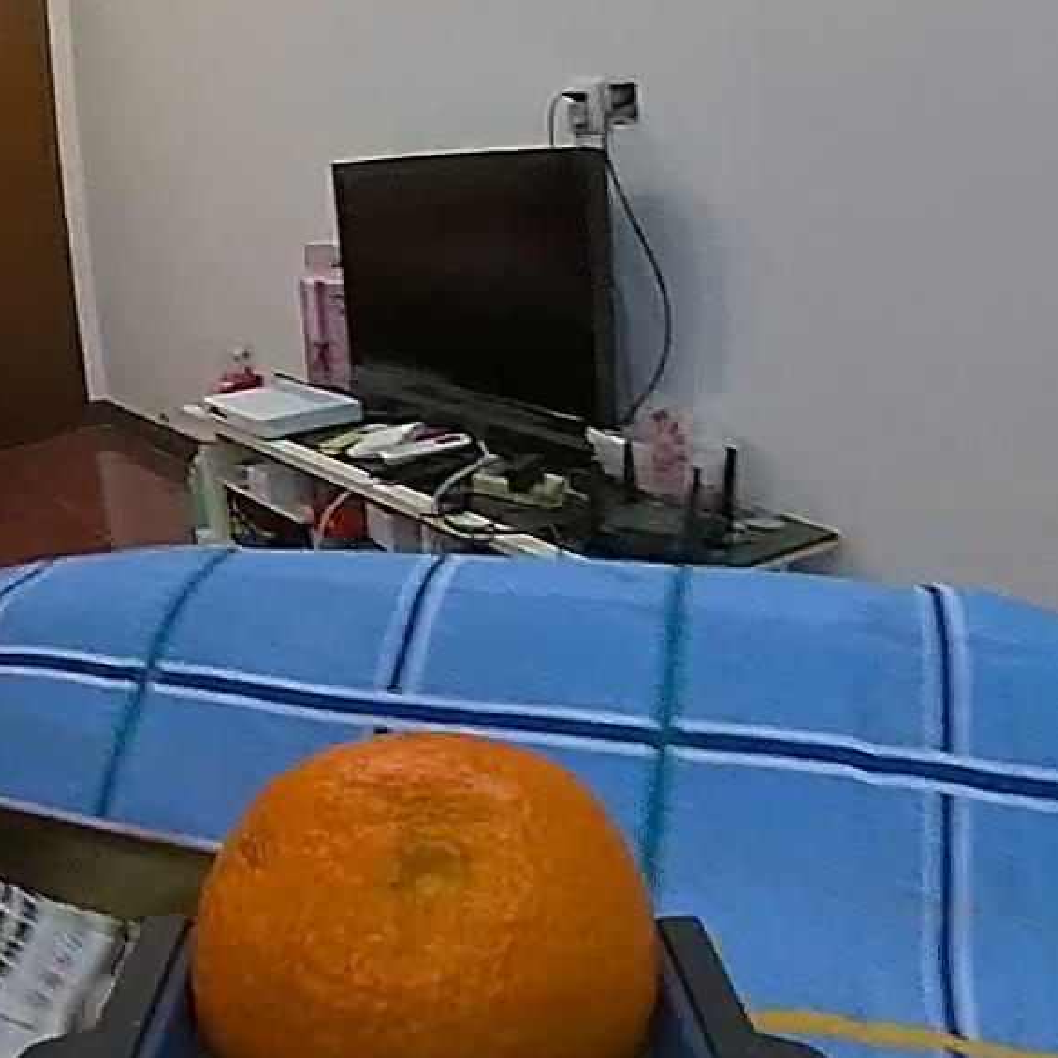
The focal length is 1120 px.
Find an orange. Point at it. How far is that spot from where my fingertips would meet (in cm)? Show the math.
Where the fingertips would meet: at (426, 964), depth ≈ 12.9 cm
Orange: at (426, 926), depth ≈ 9.6 cm
Forward = object depth - fingertip depth = 9.6 - 12.9 = -3.3 cm
Right of the fingertips ≈ 0.0 cm
Down from the fingertips ≈ -1.3 cm
Distance = sqrt(forward^2 + right^2 + down^2) = sqrt((-3.3)^2 + 0.0^2 + (-1.3)^2) = 3.5 cm
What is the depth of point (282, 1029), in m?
0.10
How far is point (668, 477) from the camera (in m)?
1.57
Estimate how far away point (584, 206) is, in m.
1.60
